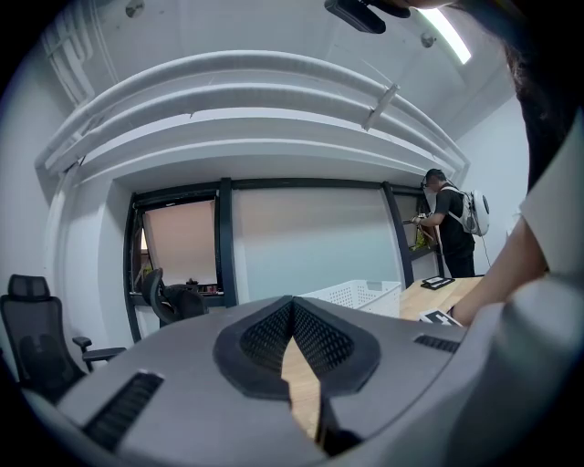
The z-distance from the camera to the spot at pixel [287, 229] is 42.7 inches.
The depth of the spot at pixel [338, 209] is 47.9 inches.
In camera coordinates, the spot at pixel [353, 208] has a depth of 49.3 inches.
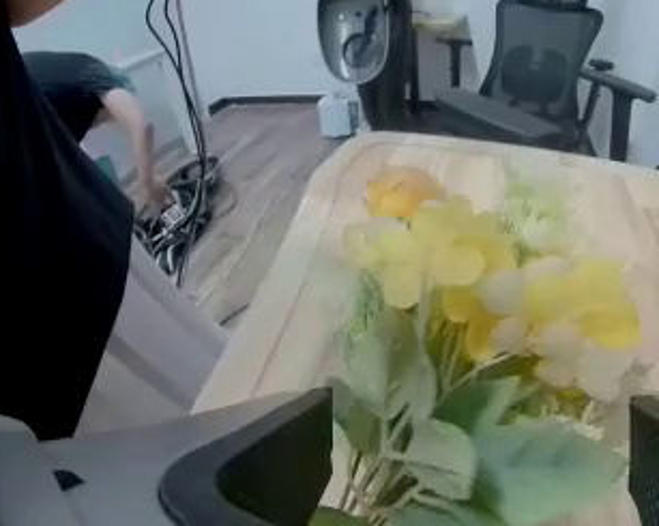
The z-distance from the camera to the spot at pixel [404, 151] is 13.9 inches.
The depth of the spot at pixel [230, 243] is 62.4 inches.
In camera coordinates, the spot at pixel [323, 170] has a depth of 14.1 inches.
